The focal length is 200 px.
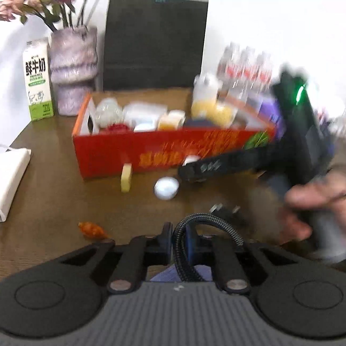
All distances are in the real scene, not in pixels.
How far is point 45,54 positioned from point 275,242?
1.994 ft

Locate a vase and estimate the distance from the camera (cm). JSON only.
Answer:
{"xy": [73, 72], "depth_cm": 38.9}

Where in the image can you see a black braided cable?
[209, 222]

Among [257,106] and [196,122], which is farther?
[257,106]

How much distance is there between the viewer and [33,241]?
17.5cm

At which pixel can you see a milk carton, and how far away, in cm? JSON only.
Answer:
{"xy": [38, 80], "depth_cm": 38.8}

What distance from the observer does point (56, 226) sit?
0.650 ft

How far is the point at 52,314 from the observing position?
3.8 cm

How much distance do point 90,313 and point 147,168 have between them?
248mm

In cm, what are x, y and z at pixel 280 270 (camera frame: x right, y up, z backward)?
(4.0, -3.7, -6.0)

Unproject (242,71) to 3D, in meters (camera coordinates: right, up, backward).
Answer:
(0.220, 0.327, -0.551)

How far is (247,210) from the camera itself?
24.4cm

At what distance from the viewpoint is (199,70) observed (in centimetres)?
46.6

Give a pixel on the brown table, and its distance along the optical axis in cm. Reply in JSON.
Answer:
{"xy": [48, 207], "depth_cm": 21.7}

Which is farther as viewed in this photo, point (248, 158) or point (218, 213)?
point (218, 213)

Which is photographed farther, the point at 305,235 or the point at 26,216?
the point at 26,216

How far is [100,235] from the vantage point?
0.624 feet

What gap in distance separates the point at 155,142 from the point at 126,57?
0.989 ft

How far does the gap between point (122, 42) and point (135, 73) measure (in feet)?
0.296

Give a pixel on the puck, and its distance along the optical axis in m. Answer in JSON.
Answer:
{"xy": [167, 187], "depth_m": 0.254}

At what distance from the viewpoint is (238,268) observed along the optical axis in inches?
2.66

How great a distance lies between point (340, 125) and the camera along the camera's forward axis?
0.601 metres

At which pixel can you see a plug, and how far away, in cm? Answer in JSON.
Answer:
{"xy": [224, 210], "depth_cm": 23.6}
